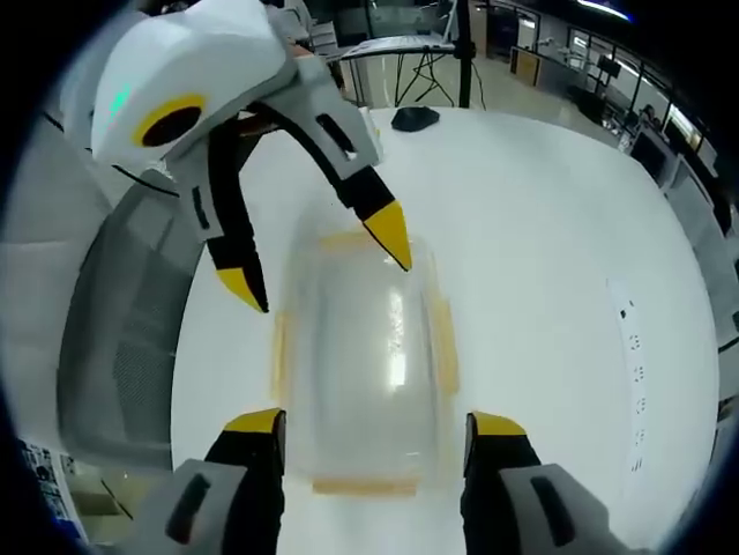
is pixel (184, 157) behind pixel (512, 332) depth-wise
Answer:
No
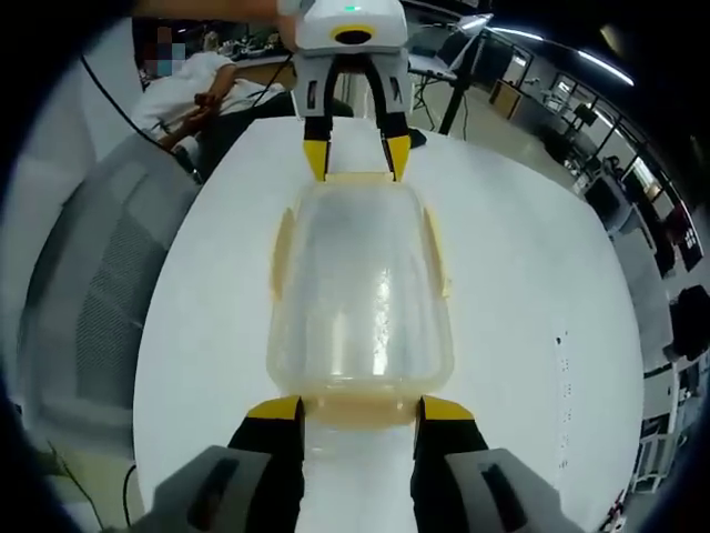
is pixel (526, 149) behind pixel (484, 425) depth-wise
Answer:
Yes
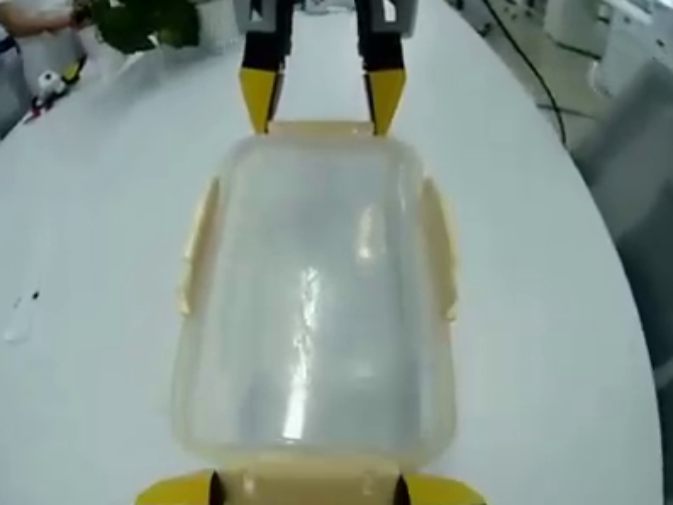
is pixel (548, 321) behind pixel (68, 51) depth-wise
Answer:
No
